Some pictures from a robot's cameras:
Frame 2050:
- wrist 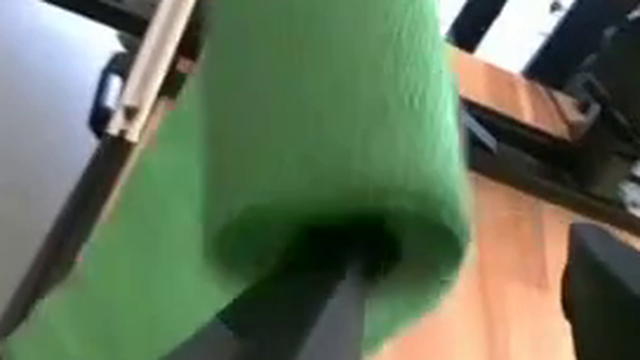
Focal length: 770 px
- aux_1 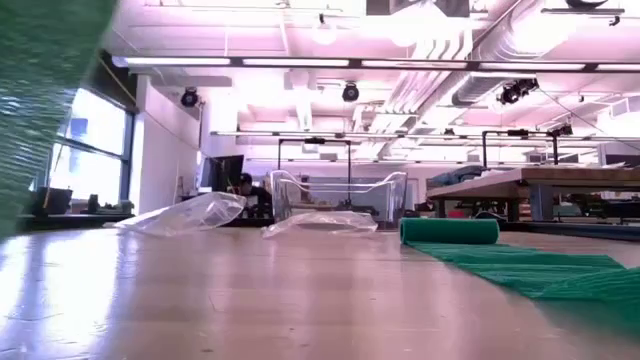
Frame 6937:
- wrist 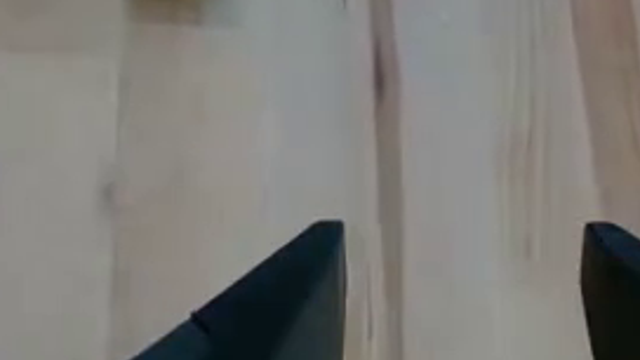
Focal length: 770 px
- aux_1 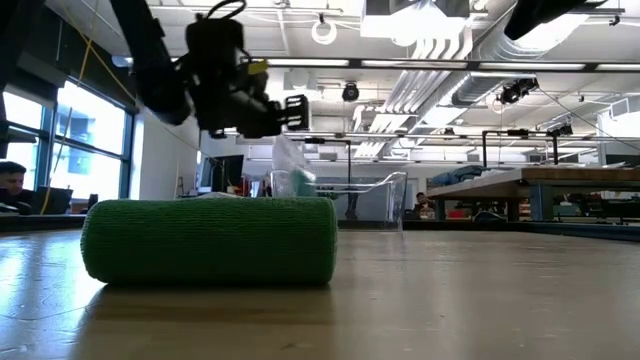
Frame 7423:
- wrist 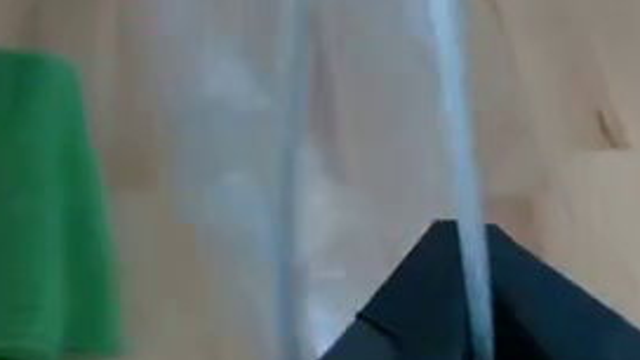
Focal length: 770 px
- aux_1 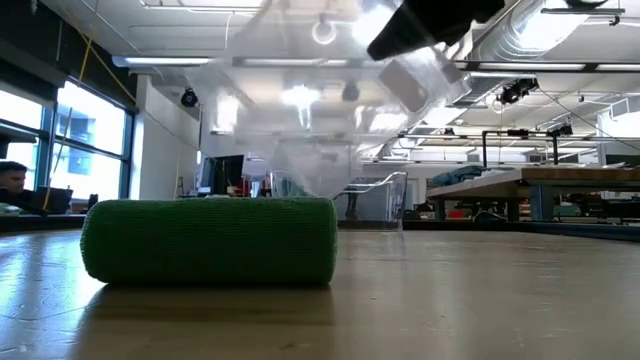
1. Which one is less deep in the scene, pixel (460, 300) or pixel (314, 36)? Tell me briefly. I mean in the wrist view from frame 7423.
Of pixel (460, 300) and pixel (314, 36), the camera is closer to pixel (460, 300).
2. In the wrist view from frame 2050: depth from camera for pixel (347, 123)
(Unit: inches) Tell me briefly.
Relative to the camera, pixel (347, 123) sits at a depth of 3.9 inches.
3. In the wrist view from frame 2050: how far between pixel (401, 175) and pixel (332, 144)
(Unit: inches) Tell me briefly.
The distance from pixel (401, 175) to pixel (332, 144) is 0.4 inches.
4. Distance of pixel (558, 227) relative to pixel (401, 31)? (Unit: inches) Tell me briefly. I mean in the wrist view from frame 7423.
Pixel (401, 31) and pixel (558, 227) sit about 4.4 inches from each other.
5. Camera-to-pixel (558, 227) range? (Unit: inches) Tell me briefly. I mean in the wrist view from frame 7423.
The z-distance from the camera to pixel (558, 227) is 11.8 inches.
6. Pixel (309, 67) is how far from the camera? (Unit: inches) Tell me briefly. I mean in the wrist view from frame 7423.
The distance from the camera to pixel (309, 67) is 12.7 inches.
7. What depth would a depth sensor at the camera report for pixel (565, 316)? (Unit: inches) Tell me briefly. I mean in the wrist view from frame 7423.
The z-distance from the camera to pixel (565, 316) is 2.9 inches.
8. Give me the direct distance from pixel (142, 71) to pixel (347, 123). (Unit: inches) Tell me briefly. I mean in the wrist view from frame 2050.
Pixel (142, 71) and pixel (347, 123) sit about 17.1 inches from each other.
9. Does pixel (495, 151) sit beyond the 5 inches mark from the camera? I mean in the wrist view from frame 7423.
Yes.
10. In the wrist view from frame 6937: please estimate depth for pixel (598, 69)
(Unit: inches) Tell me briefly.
The estimated depth of pixel (598, 69) from the camera is 11.8 inches.
